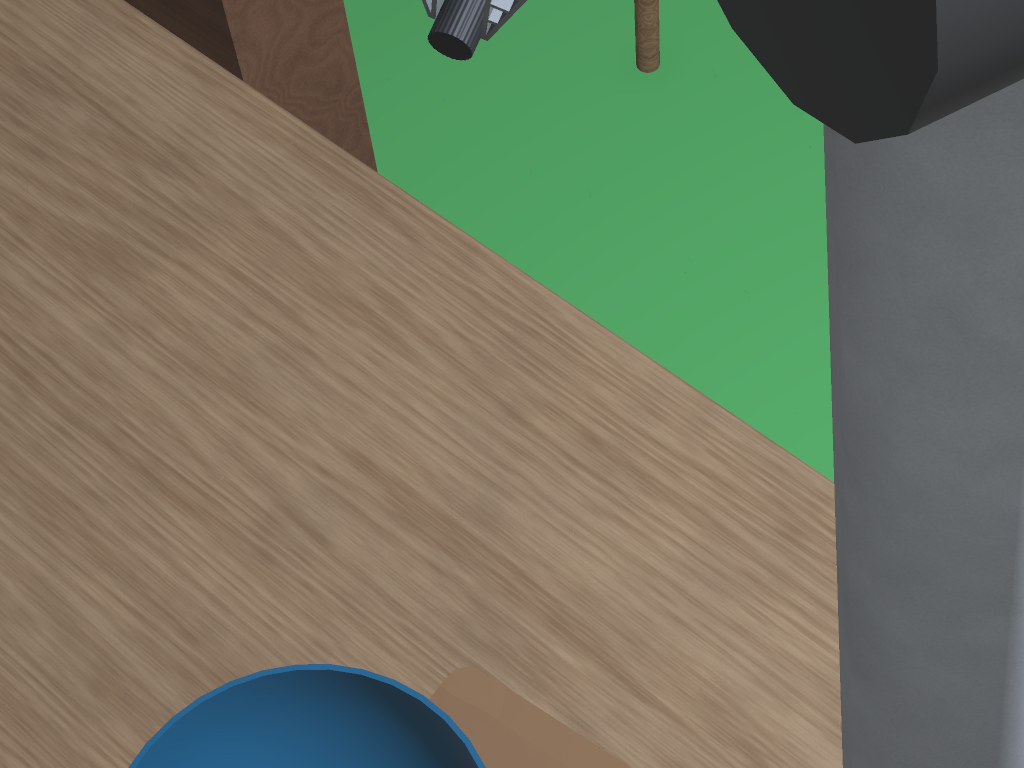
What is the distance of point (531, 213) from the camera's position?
7.703 ft

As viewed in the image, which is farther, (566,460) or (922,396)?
(566,460)

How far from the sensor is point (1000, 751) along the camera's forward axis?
60.6cm

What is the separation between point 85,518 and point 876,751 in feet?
2.017

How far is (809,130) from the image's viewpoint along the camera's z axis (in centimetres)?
238.4

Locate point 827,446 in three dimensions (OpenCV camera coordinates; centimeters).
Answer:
(32.7, 6.5, 215.8)

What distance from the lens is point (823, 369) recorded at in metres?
2.209

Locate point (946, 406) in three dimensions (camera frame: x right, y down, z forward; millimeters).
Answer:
(102, 5, 490)

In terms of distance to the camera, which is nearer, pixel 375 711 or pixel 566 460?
pixel 375 711

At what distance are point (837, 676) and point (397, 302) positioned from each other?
13.28 inches

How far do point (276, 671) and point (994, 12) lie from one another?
2.316 feet

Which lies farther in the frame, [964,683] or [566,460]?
[566,460]

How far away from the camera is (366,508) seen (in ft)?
3.731

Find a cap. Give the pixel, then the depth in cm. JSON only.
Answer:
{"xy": [457, 28], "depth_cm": 84.7}

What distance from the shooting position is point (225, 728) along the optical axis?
101.8 centimetres

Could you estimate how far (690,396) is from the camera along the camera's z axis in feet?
3.810

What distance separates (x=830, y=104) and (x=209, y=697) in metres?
0.660

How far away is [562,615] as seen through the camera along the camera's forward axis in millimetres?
1094
